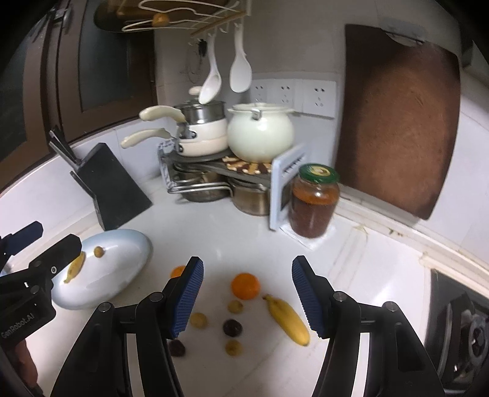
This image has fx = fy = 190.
- Grasp planning: width of the green-lidded jar at (314, 201)?
a) 0.093 meters b) 0.047 meters c) 0.024 meters
- a)
- Judging from the image, how far is the pale blue oval plate at (122, 244) from the green-lidded jar at (314, 201)?
a) 0.831 meters b) 0.234 meters c) 0.441 meters
- c)
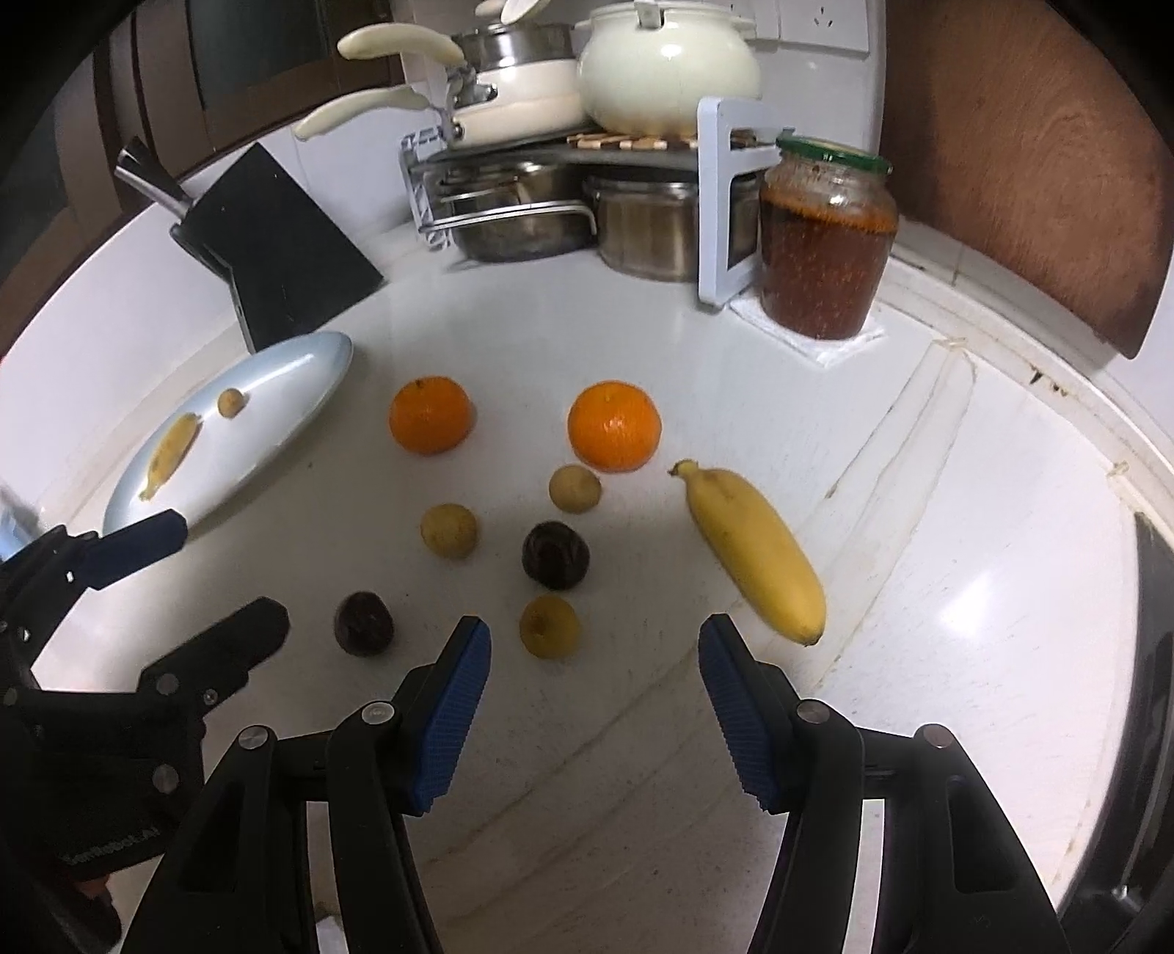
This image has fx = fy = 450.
- Grasp planning: width of the small yellow-brown fruit at (549, 626)?
a) 0.023 meters b) 0.007 meters c) 0.004 meters d) 0.013 meters
- a)
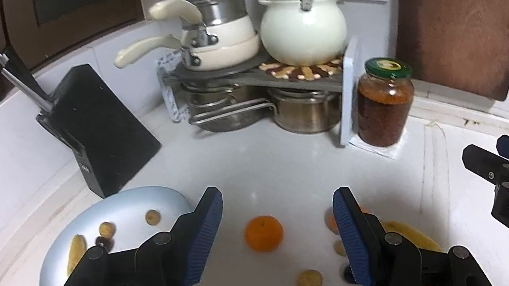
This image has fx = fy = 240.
- Grasp planning: width of the orange at (263, 233)?
a) 0.048 meters b) 0.033 meters
- a)
